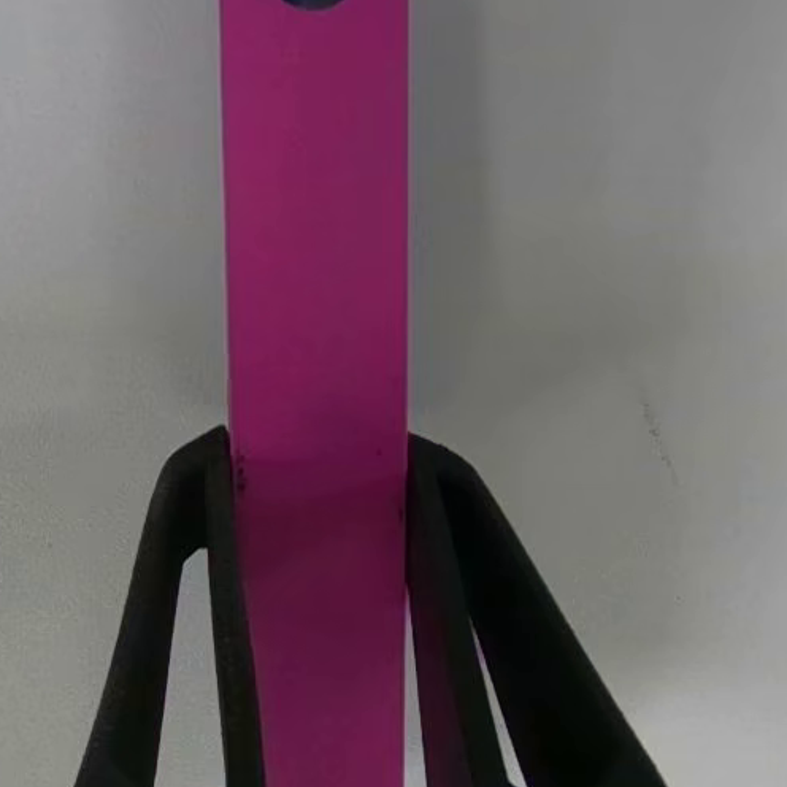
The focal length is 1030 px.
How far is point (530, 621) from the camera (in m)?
0.10
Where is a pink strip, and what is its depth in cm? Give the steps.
Pixel: (318, 264)
Edge pixels: (232, 459), (408, 459)
Apparent span = 408 - 232 = 176 px
Real span ~ 1.9 cm
Distance = focal length * real span / apparent span = 1030 * 1.9 / 176 = 11.1 cm
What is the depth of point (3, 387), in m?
0.13
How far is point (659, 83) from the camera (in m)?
0.12
